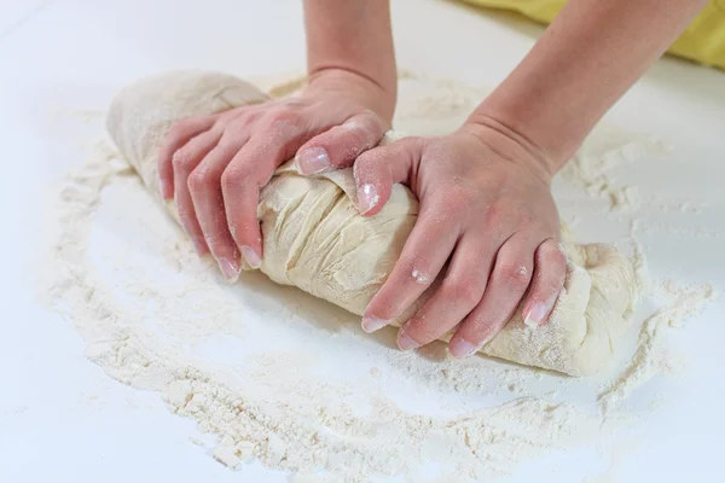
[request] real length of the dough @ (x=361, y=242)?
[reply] Approx. 36.0 cm
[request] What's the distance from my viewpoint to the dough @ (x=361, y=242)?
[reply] Approx. 66.3 cm
